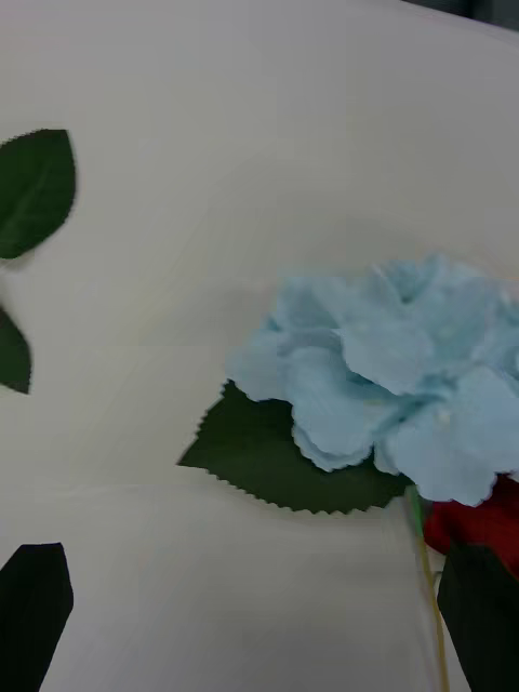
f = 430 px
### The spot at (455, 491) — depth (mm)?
131

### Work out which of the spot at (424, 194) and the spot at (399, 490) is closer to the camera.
spot at (399, 490)

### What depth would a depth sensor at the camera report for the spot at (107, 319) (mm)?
228

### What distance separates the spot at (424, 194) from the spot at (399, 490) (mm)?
182

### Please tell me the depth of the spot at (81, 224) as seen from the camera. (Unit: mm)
227

